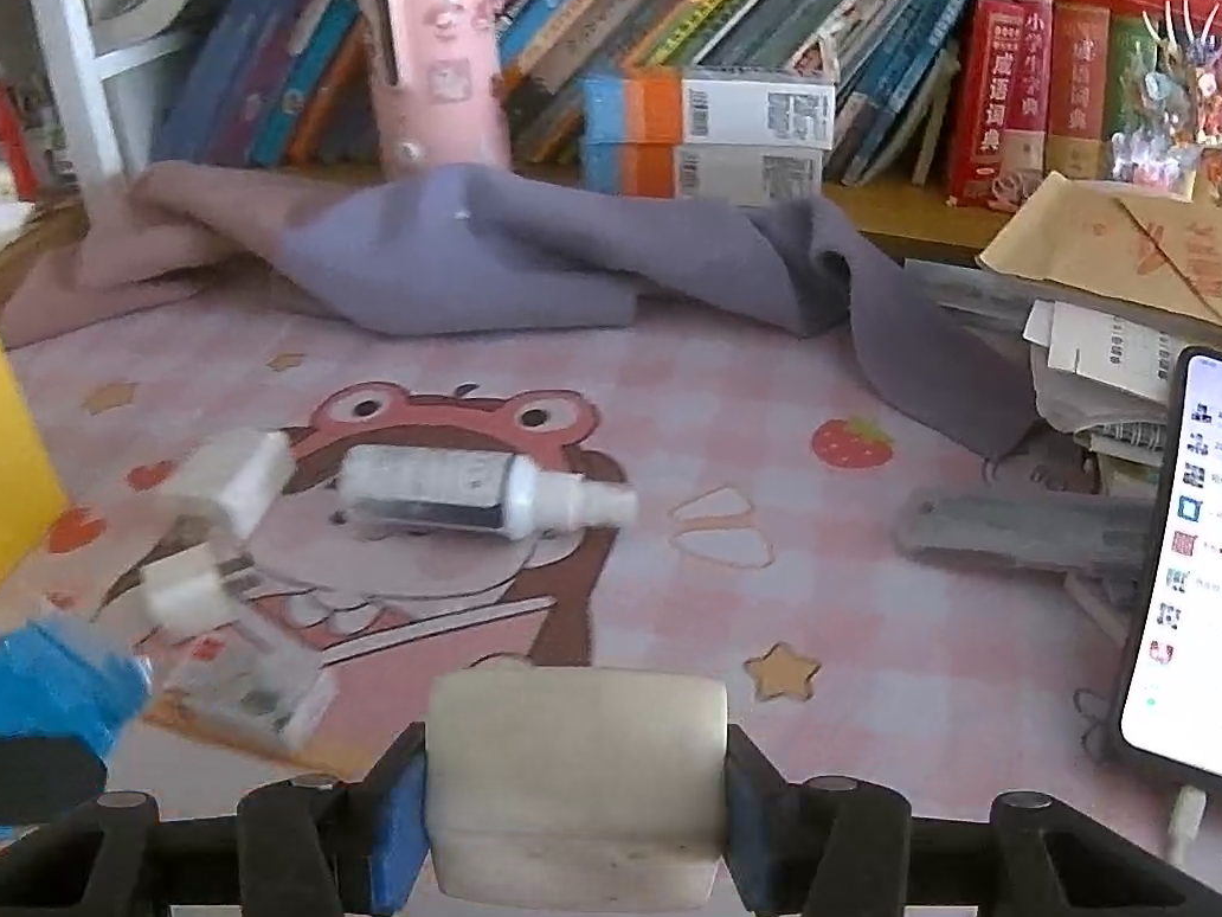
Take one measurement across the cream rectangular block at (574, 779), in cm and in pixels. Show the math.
True size ≈ 3.7 cm
Edge pixels: (569, 912), (579, 668)
Size in pixels = √((579 - 569)² + (912 - 668)²) = 244 px
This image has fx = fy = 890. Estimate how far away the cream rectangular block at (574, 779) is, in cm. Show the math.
Depth = focal length · true size / size in pixels = 890 · 3.7 / 244 = 13.5 cm
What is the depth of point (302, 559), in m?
0.345
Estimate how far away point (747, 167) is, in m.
0.480
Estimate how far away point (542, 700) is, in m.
0.129
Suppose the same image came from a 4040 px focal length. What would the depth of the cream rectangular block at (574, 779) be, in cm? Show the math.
Depth = focal length · true size / size in pixels = 4040 · 3.7 / 244 = 61.3 cm
